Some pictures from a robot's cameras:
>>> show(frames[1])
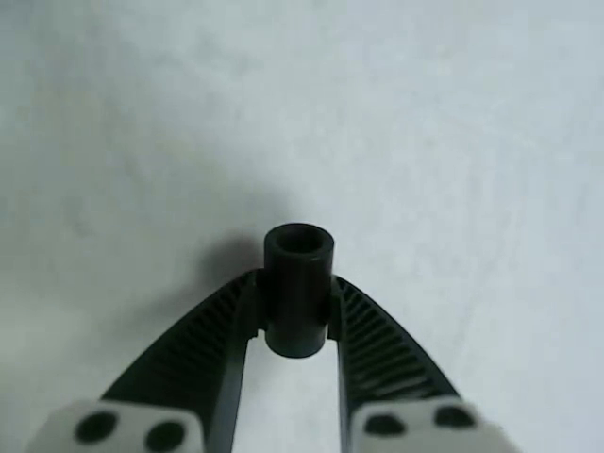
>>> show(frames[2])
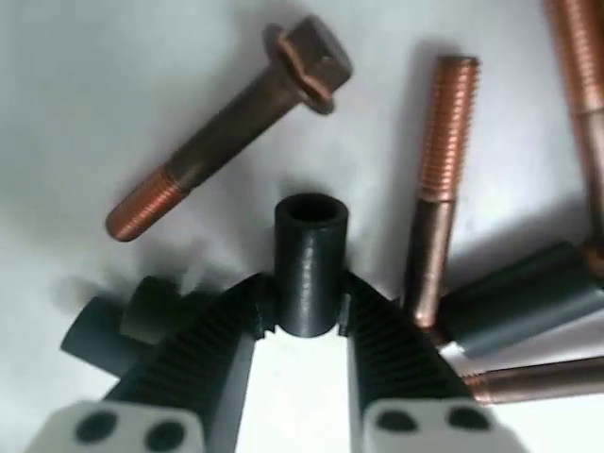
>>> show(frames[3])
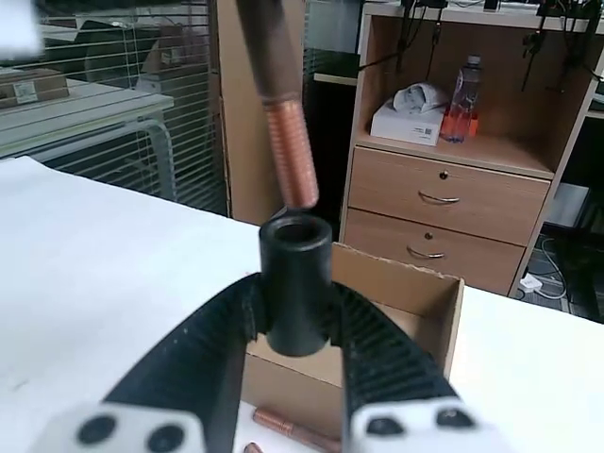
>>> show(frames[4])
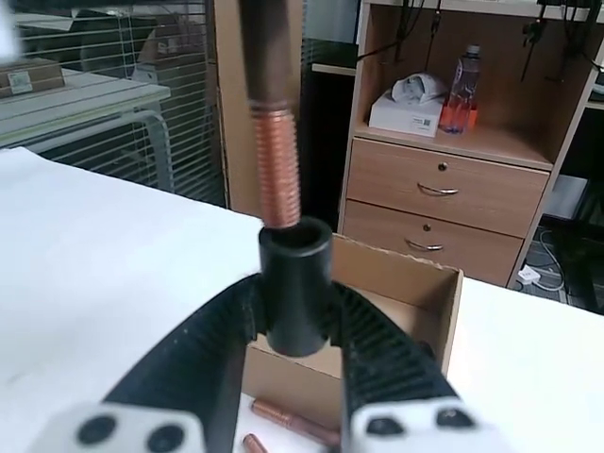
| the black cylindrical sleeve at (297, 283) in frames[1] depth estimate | 11.5 cm |
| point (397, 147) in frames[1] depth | 14.2 cm |
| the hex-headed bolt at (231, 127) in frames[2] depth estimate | 9.9 cm |
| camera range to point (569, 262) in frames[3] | 187.4 cm |
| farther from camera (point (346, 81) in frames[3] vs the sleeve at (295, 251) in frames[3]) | point (346, 81) in frames[3] |
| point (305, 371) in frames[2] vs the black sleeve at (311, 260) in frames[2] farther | point (305, 371) in frames[2] |
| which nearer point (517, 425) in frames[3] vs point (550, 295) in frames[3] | point (517, 425) in frames[3] |
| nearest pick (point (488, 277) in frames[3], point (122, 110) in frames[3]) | point (122, 110) in frames[3] |
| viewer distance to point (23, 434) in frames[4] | 26.7 cm |
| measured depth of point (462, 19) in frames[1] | 14.5 cm |
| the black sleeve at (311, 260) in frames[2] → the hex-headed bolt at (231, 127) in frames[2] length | 3.7 cm |
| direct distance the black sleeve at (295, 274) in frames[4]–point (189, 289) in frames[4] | 30.9 cm |
